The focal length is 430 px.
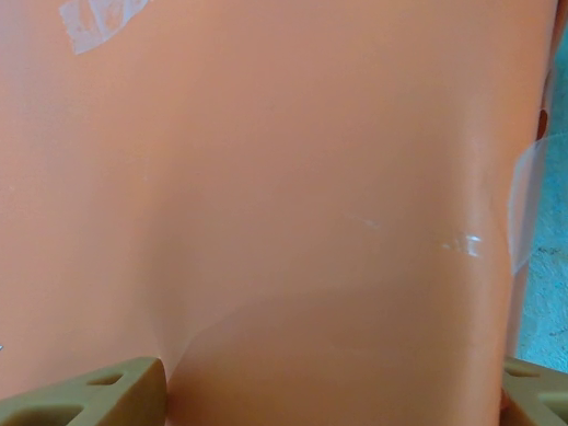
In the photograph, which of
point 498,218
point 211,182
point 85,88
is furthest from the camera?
point 85,88

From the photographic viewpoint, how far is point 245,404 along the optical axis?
81 mm

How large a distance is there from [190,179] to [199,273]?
2.1cm

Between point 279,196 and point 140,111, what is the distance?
4.5 centimetres

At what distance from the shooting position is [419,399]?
0.209 ft

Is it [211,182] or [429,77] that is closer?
[429,77]

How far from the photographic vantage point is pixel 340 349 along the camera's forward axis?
73 mm

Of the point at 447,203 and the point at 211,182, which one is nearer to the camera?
the point at 447,203

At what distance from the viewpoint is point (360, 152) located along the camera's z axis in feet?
0.251

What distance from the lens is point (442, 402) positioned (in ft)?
0.203

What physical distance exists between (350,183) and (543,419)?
0.048m

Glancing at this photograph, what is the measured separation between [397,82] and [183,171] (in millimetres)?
50

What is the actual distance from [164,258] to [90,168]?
1.39 inches

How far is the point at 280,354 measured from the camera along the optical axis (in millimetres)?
78

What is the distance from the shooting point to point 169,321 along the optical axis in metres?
0.095

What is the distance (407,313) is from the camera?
0.068m

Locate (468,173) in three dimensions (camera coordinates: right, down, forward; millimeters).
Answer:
(29, -6, 66)

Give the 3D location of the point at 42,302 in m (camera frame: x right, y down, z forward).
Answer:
(-0.065, 0.024, 0.117)

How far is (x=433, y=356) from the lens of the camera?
0.209 feet

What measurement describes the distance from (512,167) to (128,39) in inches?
3.72

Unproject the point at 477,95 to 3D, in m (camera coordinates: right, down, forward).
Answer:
(0.031, -0.019, 0.067)

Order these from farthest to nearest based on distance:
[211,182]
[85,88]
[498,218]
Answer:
[85,88]
[211,182]
[498,218]

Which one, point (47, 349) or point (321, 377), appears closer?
point (321, 377)
